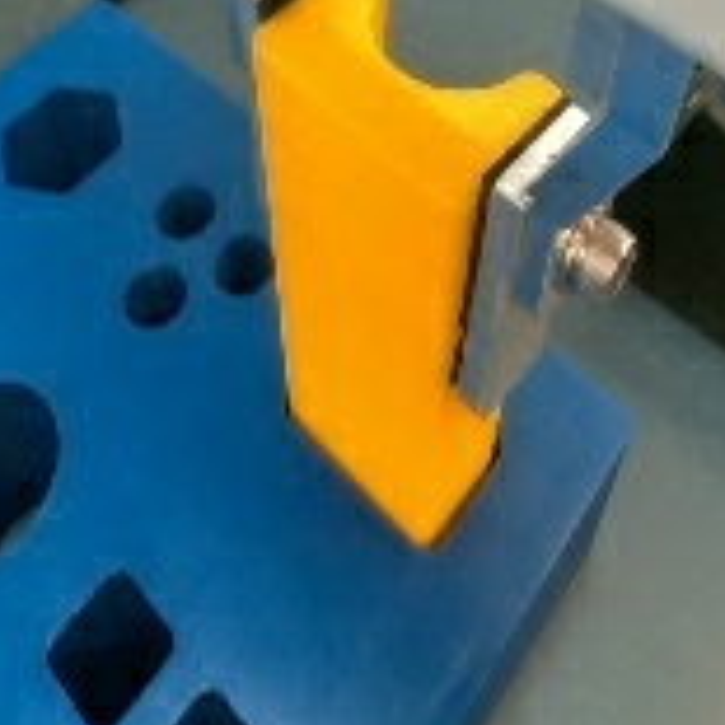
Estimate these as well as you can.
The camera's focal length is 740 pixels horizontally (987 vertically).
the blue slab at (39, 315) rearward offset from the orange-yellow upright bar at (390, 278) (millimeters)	77
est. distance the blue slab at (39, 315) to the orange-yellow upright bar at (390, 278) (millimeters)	123
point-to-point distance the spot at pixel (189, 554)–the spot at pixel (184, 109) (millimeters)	122
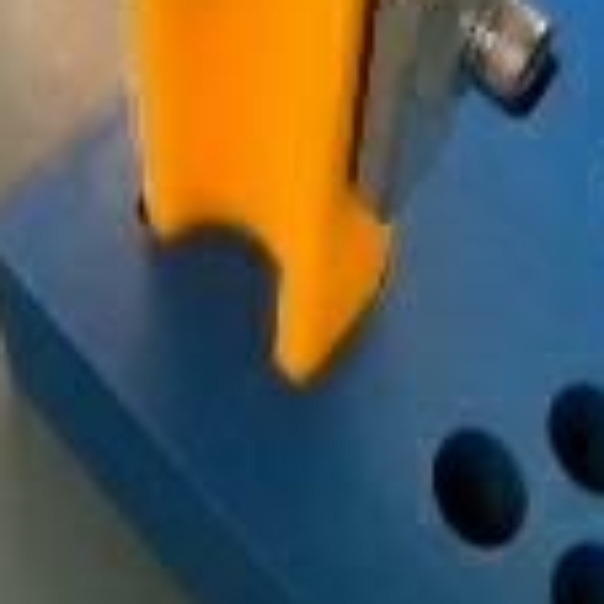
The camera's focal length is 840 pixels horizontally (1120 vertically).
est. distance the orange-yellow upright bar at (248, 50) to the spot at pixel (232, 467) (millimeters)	60
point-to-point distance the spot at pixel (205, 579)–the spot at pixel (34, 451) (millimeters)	56
